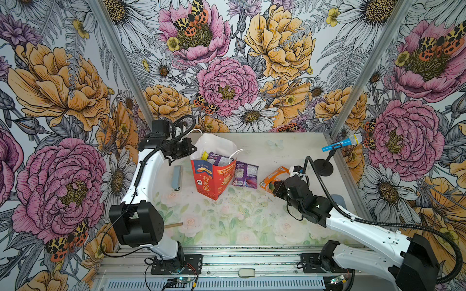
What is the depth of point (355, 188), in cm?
103.5
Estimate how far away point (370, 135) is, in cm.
93.8
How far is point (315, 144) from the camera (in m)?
1.22
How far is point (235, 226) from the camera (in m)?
0.86
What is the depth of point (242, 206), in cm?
92.0
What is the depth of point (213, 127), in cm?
124.2
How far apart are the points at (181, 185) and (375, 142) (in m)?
1.01
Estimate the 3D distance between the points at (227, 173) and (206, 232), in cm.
29.4
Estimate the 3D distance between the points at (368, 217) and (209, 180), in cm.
81.8
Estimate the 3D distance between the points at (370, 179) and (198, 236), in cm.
89.2
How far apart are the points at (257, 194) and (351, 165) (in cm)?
60.4
